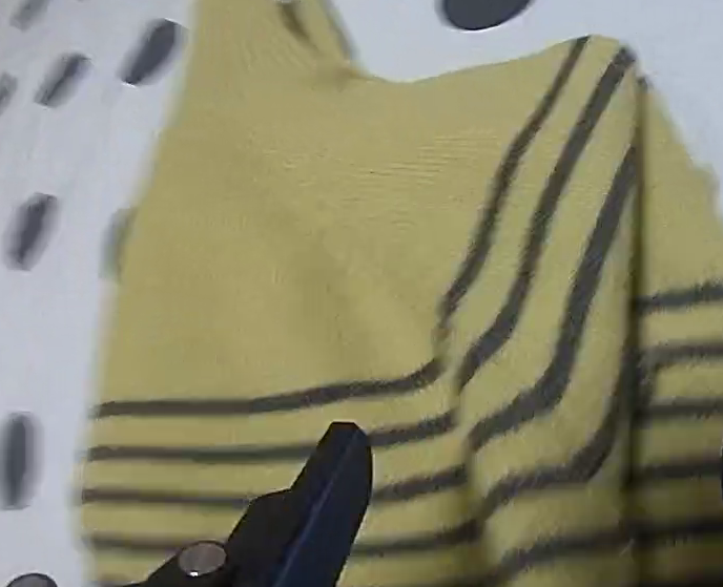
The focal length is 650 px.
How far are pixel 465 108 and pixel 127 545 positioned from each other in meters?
0.24

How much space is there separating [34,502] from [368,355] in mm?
255

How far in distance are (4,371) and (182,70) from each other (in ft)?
0.79

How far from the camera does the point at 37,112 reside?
0.54 meters

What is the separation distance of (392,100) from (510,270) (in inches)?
4.45

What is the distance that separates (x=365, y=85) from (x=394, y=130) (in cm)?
3.9

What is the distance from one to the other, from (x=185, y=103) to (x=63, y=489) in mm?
239

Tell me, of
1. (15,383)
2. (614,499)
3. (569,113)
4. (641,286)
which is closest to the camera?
(614,499)

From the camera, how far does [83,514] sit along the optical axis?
270 mm

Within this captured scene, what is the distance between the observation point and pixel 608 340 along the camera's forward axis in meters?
0.20

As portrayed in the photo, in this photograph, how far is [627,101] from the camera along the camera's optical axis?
0.23 m

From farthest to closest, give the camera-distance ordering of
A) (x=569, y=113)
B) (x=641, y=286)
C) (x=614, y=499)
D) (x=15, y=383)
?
(x=15, y=383) > (x=569, y=113) > (x=641, y=286) > (x=614, y=499)

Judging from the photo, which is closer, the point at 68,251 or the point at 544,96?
the point at 544,96

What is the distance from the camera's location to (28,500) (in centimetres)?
34.9

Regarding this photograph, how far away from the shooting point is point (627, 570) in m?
0.17

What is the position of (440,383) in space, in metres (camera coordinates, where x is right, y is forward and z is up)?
(0.027, 0.223, -0.031)

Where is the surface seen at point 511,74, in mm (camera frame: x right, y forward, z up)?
(63, 267, 96)

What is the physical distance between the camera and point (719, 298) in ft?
0.61

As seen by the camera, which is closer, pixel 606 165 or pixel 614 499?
pixel 614 499

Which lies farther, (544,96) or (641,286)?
(544,96)

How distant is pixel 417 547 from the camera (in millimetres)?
202

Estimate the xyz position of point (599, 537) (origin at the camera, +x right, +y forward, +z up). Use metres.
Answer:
(0.067, 0.173, -0.073)

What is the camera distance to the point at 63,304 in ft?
1.29
